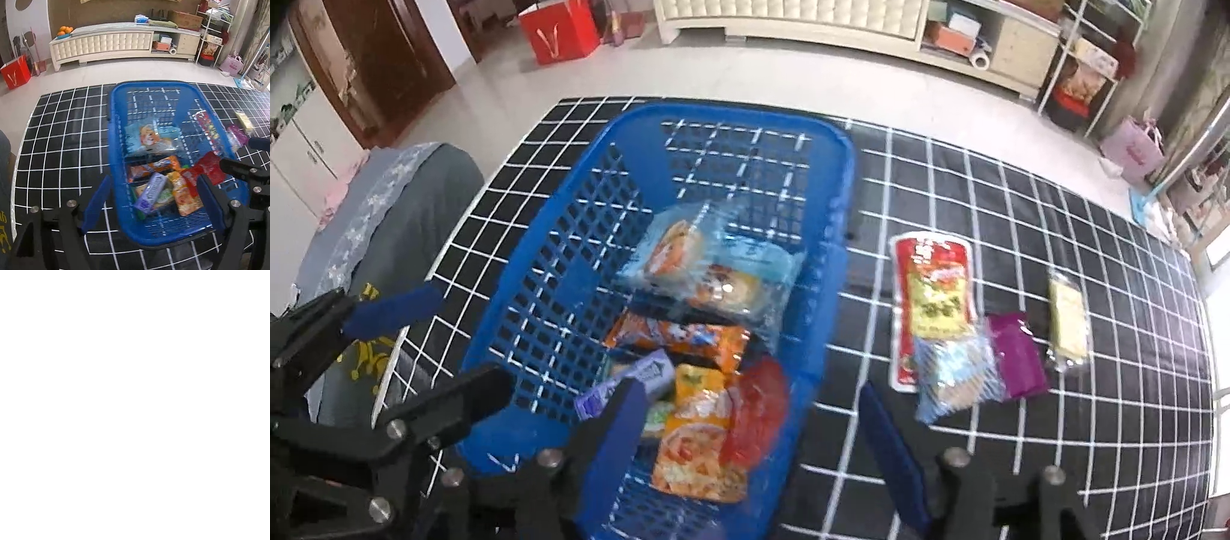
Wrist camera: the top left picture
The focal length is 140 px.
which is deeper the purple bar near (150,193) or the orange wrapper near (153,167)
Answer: the orange wrapper
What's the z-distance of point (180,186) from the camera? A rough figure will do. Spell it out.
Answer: twenty-five centimetres
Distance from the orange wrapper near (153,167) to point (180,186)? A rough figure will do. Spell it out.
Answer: seven centimetres
